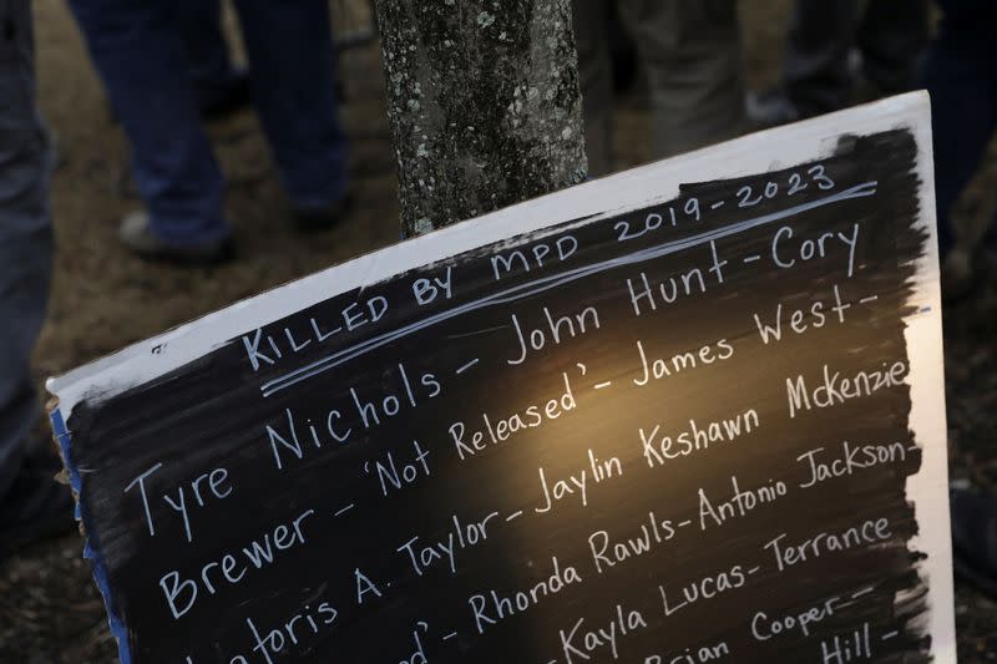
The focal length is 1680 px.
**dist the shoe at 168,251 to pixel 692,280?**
Approximately 5.9 feet

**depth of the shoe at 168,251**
Approximately 12.3 feet

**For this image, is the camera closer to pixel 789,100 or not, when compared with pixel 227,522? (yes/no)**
No

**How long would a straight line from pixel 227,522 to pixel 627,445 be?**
Approximately 1.8 feet

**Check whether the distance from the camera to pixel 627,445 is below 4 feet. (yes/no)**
No

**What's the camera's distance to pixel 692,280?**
Approximately 7.5 feet

